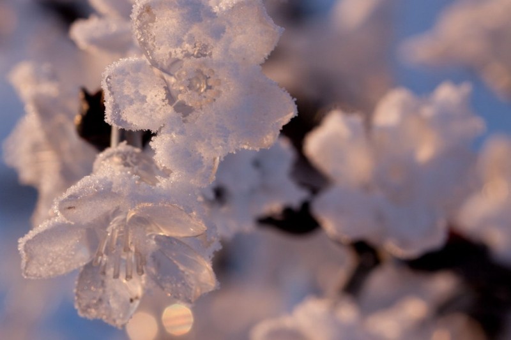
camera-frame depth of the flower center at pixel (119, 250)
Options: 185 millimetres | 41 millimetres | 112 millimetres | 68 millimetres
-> 185 millimetres
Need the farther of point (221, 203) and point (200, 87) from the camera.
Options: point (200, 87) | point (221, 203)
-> point (221, 203)
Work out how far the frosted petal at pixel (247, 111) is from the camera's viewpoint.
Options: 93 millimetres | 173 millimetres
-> 173 millimetres
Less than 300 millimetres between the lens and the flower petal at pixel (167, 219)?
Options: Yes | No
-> Yes
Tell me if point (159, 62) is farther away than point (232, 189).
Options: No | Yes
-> No
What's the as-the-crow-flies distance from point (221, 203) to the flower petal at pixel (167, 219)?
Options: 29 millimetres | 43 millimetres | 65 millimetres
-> 65 millimetres
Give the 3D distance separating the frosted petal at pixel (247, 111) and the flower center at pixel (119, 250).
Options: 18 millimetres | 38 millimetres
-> 38 millimetres
